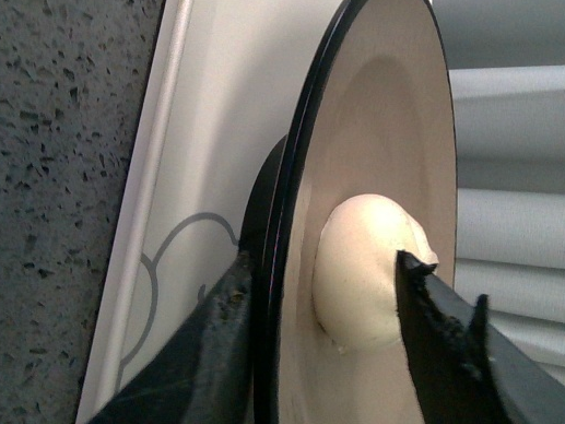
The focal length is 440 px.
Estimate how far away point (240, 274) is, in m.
0.086
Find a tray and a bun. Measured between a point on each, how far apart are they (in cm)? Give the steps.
Tray: pixel (261, 31), depth ≈ 16.7 cm
Bun: pixel (354, 283), depth ≈ 14.4 cm
Difference in the image plane ≈ 9.6 cm
Depth difference = 16.7 - 14.4 = 2.3 cm
Distance = √(difference in the image plane² + depth difference²) = √(9.6² + 2.3²) = 9.9 cm
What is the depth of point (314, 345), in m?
0.150
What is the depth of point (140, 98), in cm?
11.9
